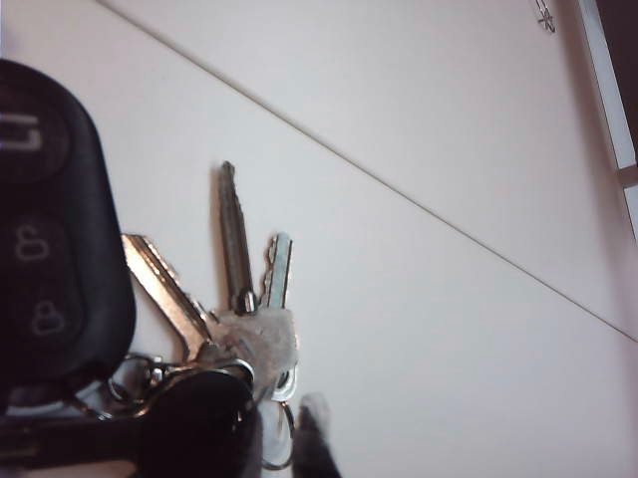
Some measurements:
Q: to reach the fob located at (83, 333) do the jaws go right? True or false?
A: False.
